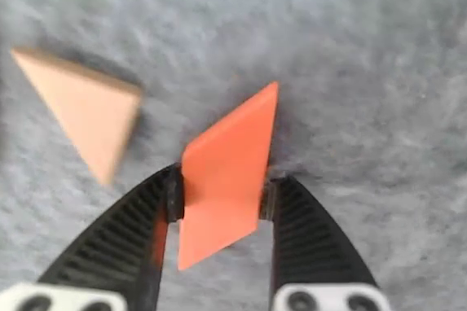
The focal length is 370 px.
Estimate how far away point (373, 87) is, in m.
0.112
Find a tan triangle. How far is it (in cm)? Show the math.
Pixel: (83, 107)
Edges: (56, 119), (116, 78)
Span in pixels = √((116 - 56)² + (119 - 78)²) = 73 px
True span ≈ 2.1 cm
Depth = focal length · true span / span in pixels = 370 · 2.1 / 73 = 10.6 cm
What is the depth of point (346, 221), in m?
0.136
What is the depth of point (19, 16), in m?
0.105
